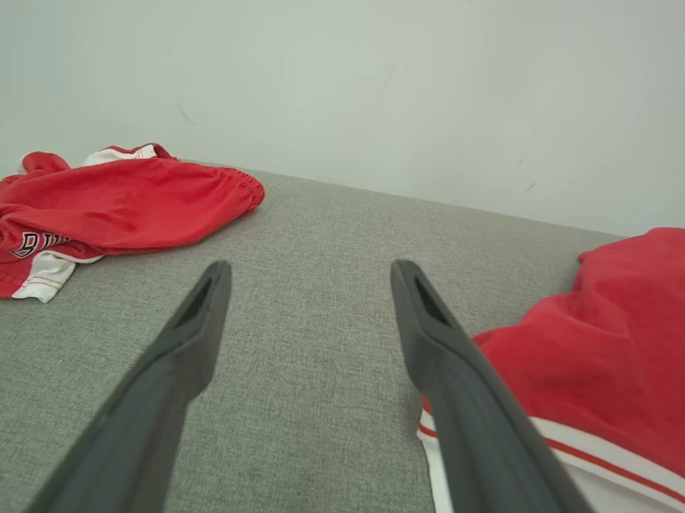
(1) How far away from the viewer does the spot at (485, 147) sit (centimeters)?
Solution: approximately 61.5 centimeters
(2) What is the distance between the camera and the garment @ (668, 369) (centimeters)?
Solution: approximately 23.9 centimeters
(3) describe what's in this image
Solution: Two dark gripper fingers reach over a gray fabric-like surface with crumpled red and white clothing on the left and right, against a pale wall.
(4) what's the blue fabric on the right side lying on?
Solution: The fabric on the right is red with white trim, not blue, and it's lying on a gray textured surface.
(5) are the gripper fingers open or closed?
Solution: open, nothing between them
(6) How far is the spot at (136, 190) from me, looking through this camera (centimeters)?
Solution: approximately 32.3 centimeters
